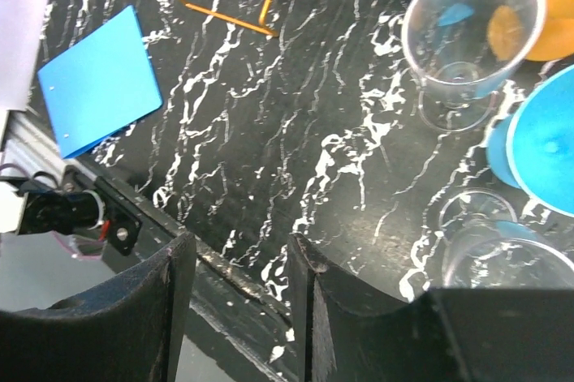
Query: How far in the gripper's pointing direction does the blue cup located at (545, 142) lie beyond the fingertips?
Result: Estimated 11.7cm.
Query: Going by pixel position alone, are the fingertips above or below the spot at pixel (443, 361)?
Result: The fingertips appear above the spot at pixel (443, 361) in the camera image.
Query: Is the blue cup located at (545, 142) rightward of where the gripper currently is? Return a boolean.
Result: true
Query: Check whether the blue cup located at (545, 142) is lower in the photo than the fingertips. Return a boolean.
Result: False.
